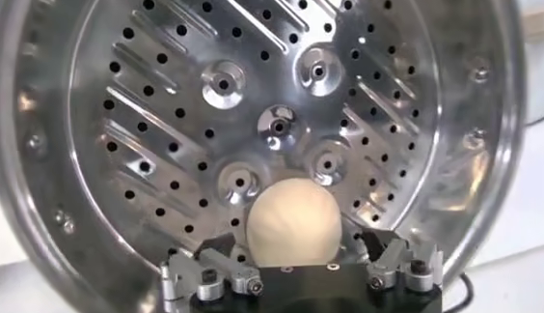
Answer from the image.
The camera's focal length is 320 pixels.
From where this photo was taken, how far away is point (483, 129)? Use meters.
0.226
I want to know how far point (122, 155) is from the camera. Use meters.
0.221
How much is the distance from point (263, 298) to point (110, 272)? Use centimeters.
11.2
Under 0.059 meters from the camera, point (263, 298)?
Nope.
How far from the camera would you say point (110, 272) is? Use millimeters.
197
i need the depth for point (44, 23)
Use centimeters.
16.1
